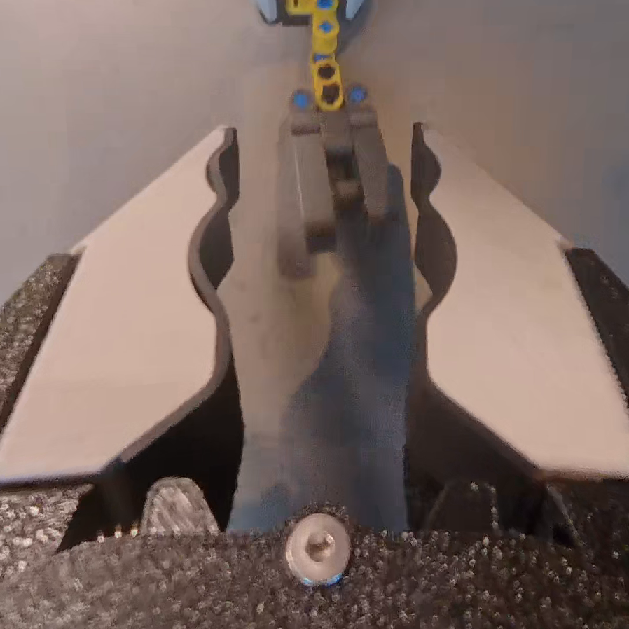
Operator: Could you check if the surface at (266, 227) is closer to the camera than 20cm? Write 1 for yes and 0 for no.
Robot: 1
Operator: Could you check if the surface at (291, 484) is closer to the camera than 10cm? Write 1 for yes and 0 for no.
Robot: 0
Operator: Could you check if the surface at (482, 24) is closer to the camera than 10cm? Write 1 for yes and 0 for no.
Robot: 0
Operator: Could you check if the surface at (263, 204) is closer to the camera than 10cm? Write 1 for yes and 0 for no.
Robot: 0
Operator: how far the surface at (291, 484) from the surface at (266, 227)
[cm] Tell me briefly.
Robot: Approximately 7.0cm.
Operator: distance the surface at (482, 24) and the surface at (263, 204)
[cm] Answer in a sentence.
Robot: It comes to 9.3cm.
